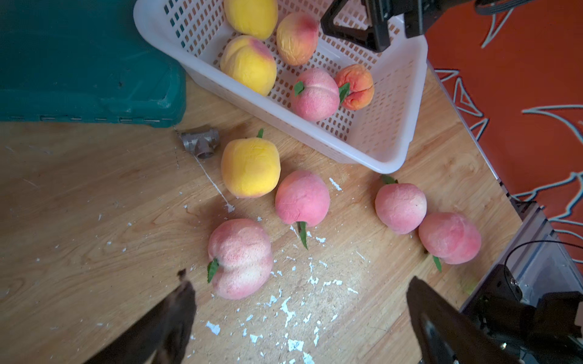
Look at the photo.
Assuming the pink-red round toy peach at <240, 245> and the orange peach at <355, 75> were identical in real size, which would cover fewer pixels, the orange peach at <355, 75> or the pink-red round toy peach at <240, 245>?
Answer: the orange peach
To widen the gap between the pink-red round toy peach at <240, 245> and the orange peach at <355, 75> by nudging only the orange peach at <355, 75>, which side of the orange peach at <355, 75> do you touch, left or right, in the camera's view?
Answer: left
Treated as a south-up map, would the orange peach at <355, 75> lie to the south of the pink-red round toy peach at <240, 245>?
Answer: yes
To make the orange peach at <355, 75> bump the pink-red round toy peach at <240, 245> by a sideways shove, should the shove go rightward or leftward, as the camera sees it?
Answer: leftward
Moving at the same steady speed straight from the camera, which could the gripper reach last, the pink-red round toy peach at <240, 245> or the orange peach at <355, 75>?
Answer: the orange peach
